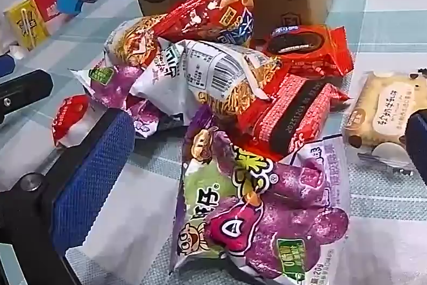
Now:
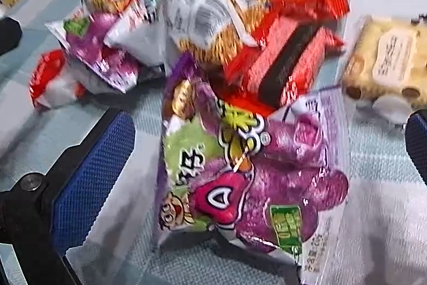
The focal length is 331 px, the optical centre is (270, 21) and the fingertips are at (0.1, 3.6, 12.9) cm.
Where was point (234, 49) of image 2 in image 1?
[247, 101]
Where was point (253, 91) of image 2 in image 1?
[264, 139]
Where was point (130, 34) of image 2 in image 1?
[153, 86]
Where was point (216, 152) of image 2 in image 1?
[230, 191]
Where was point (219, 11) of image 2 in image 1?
[234, 68]
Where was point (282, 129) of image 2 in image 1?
[288, 171]
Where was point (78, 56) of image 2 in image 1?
[103, 102]
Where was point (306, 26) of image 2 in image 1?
[313, 82]
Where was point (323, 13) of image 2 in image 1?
[329, 70]
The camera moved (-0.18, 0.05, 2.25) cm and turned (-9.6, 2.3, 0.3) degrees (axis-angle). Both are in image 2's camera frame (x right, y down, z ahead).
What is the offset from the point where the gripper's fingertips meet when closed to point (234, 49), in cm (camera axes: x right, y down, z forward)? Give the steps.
Same point in image 1: (247, 101)
Lens distortion: small
With the camera's turn undone = (247, 101) rotated by (9.6, -2.3, -0.3) degrees = (235, 44)
Parallax in y = 44 - 49 = -5 px, too small to triangulate
Depth by eye ≈ 17.8 cm
Right of the camera = (x - centre x) * depth / focal length = (234 - 270) * 17.8 / 331 = -1.9 cm
Down from the camera = (y - centre y) * depth / focal length = (49 - 21) * 17.8 / 331 = 1.5 cm
Offset = (right, down, depth) - fingertips = (-1.9, 1.5, 17.8) - (0.1, 3.6, 12.9) = (-2.0, -2.1, 4.9) cm
Between the fingers? no
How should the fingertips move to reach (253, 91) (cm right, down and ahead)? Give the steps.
Same point in image 1: (264, 139)
Lens distortion: too large to triangulate
Depth by eye ≈ 18.4 cm
Right of the camera = (x - centre x) * depth / focal length = (253 - 270) * 18.4 / 331 = -0.9 cm
Down from the camera = (y - centre y) * depth / focal length = (91 - 21) * 18.4 / 331 = 3.9 cm
Offset = (right, down, depth) - fingertips = (-0.9, 3.9, 18.4) - (0.1, 3.6, 12.9) = (-1.0, 0.3, 5.5) cm
Between the fingers? no
